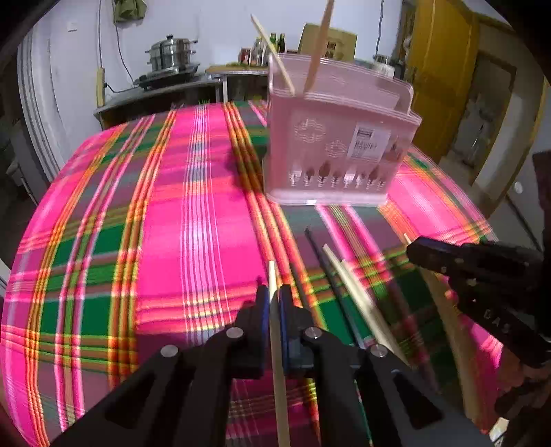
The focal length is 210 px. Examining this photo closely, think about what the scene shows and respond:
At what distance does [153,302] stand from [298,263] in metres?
0.117

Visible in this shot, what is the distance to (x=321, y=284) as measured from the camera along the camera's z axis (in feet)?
0.511

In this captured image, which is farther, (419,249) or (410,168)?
(410,168)

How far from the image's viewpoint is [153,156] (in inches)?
10.37

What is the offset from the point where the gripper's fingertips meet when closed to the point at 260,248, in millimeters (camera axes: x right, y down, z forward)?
(-9, -25, 43)

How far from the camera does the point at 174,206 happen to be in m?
0.199

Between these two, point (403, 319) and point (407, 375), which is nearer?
point (407, 375)

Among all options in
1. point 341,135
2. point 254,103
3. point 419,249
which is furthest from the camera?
point 254,103

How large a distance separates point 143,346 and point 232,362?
0.302ft

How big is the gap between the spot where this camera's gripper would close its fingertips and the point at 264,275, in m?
0.029

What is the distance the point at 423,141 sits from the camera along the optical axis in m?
1.287

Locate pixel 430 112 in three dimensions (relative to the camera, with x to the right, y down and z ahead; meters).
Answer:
(1.218, -0.957, 1.073)

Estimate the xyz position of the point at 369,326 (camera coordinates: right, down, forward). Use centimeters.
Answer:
(7.1, 6.6, 13.4)

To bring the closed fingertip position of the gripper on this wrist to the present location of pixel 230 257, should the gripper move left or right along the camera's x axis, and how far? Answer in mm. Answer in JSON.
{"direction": "left", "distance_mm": 33}

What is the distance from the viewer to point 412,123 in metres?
0.142

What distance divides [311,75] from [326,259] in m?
0.144

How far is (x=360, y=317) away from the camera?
140 mm

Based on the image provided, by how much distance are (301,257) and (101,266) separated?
0.597 feet

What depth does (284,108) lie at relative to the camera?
0.140 m

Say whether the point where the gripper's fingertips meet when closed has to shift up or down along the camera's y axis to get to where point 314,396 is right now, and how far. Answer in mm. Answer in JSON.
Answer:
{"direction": "down", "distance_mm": 67}

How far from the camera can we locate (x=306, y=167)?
0.185 meters

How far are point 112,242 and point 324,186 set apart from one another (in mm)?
219

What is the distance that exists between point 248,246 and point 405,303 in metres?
0.142

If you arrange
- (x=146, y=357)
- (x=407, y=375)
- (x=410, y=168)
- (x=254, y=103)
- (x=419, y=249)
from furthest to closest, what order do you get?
(x=254, y=103) > (x=410, y=168) > (x=419, y=249) > (x=146, y=357) > (x=407, y=375)

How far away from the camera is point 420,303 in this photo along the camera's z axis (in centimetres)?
14.6

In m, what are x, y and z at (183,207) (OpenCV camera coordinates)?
(-0.089, -0.029, 0.199)
